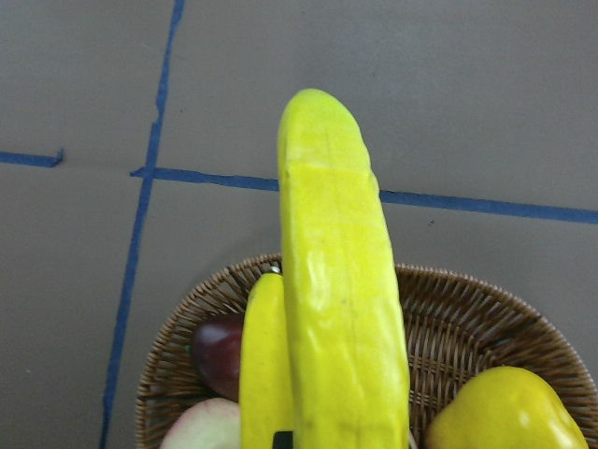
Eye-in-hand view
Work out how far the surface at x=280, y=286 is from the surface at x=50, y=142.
10.9 inches
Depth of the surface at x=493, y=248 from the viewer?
13.1 inches
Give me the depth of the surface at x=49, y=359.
14.5 inches
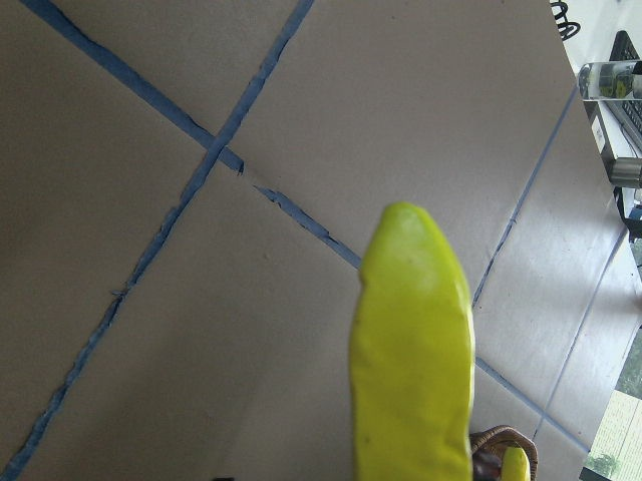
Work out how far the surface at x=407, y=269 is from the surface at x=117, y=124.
7.3 inches
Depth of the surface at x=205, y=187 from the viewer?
12.1 inches
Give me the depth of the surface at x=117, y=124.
10.4 inches
